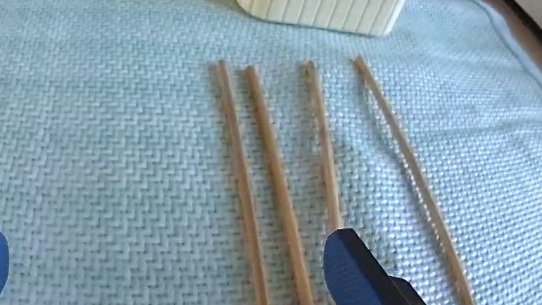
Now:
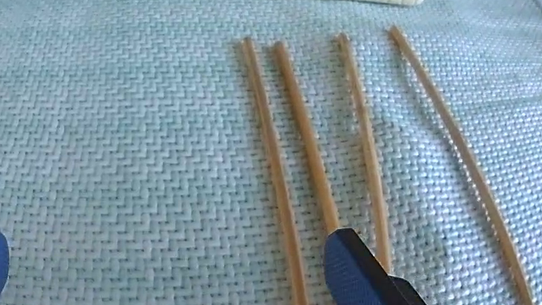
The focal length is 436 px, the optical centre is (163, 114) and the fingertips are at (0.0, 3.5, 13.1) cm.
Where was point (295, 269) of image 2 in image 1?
[258, 274]
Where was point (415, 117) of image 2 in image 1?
[373, 142]
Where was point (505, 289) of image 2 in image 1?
[450, 301]
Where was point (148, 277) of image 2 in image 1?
[125, 276]
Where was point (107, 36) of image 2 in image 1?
[91, 51]
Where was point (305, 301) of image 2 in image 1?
[267, 302]
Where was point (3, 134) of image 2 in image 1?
out of view
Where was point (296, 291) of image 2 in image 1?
[259, 294]
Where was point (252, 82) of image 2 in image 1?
[225, 102]
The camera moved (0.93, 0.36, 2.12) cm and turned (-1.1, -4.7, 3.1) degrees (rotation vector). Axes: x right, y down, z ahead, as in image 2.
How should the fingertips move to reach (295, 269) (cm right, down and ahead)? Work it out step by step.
Match in image 1: (258, 274)
Lens distortion: too large to triangulate
Depth by eye ≈ 18.0 cm
Right of the camera ≈ 5.9 cm
Down from the camera ≈ 6.9 cm
Offset = (right, down, depth) − fingertips = (5.9, 6.9, 18.0) − (0.0, 3.5, 13.1) = (5.9, 3.4, 4.9) cm
Would the fingertips close on that exact spot? no
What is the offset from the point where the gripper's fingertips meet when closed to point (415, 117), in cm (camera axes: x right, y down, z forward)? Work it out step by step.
Match in image 1: (373, 142)
Lens distortion: too large to triangulate
Depth by eye ≈ 24.6 cm
Right of the camera ≈ 16.2 cm
Down from the camera ≈ 0.2 cm
Offset = (right, down, depth) − fingertips = (16.2, 0.2, 24.6) − (0.0, 3.5, 13.1) = (16.2, -3.3, 11.5) cm
Would the fingertips close on that exact spot? no
